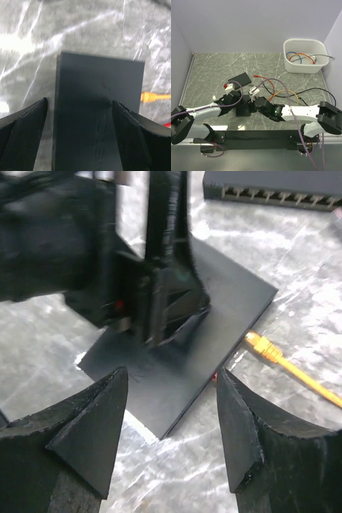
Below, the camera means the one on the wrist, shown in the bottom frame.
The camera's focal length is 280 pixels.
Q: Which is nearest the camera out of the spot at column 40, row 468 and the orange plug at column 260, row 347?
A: the spot at column 40, row 468
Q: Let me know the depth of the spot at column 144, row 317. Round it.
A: 16 cm
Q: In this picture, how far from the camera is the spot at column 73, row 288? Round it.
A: 16 cm
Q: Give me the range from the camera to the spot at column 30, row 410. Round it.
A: 28 cm
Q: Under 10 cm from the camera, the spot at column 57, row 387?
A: no
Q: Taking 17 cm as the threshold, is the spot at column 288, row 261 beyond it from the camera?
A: yes
